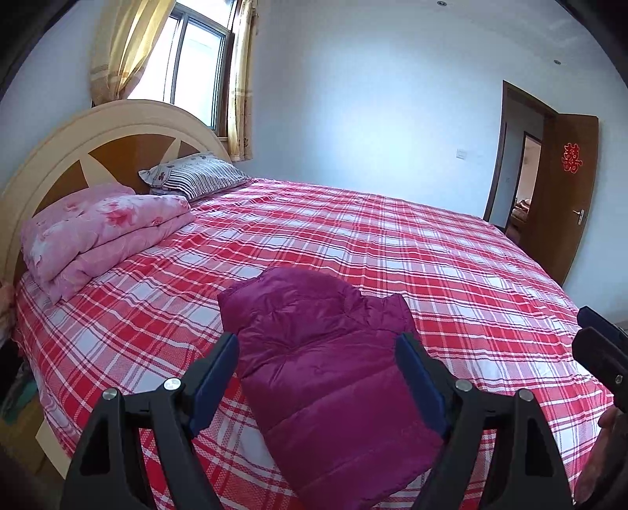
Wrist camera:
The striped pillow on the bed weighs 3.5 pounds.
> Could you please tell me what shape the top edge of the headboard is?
Curved, like an arch
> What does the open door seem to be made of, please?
The open door seems to be made of brown wood.
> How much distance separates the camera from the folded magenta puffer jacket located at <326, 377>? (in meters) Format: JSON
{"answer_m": 0.199}
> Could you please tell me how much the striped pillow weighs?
3.5 pounds
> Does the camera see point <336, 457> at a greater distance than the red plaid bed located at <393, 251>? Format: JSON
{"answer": false}
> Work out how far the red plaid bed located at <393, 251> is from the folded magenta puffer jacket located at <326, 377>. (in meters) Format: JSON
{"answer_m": 0.505}
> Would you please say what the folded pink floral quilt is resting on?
The folded pink floral quilt is on the bed.
